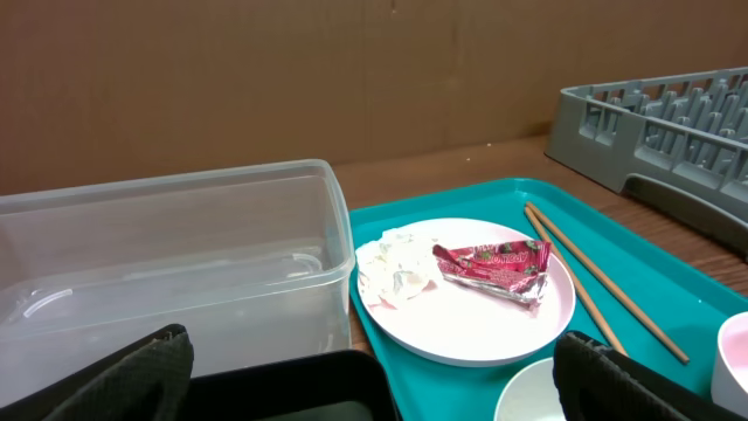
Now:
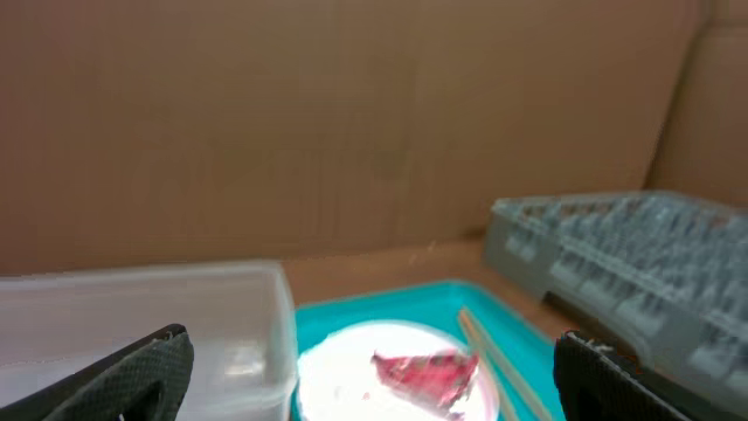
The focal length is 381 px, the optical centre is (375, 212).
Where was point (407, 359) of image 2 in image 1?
[473, 248]
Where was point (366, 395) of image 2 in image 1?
[430, 285]
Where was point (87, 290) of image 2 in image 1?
[140, 192]
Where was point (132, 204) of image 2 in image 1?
[176, 118]
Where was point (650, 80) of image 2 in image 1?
out of view
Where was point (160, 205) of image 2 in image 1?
[203, 117]
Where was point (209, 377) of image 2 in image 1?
[269, 275]
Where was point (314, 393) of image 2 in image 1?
[374, 288]
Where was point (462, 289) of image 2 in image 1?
[527, 184]
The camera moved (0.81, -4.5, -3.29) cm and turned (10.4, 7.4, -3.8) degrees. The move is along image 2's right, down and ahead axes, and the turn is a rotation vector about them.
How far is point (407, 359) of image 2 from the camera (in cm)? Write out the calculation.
Match in image 1: (473, 248)
Lens distortion: small
Corrected for the turn = (473, 248) rotated by (-10.4, -7.4, 3.8) degrees = (419, 323)
Disparity in y = 323 - 359 = -36 px
Pixels from centre = 323 - 212 = 111 px
Depth = (focal length * move down - pixels from centre * move ahead) / disparity = (381 * (-4.5) - 111 * (-3.29)) / (-36) = (-1714.5 - (-365.19)) / (-36) = -1349.31 / (-36) = 37.5 cm
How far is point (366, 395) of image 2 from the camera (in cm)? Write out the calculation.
Match in image 1: (430, 285)
Lens distortion: small
Corrected for the turn = (430, 285) rotated by (-10.4, -7.4, 3.8) degrees = (374, 361)
Disparity in y = 361 - 395 = -34 px
Pixels from centre = 361 - 212 = 149 px
Depth = (focal length * move down - pixels from centre * move ahead) / disparity = (381 * (-4.5) - 149 * (-3.29)) / (-34) = (-1714.5 - (-490.21)) / (-34) = -1224.29 / (-34) = 36.0 cm
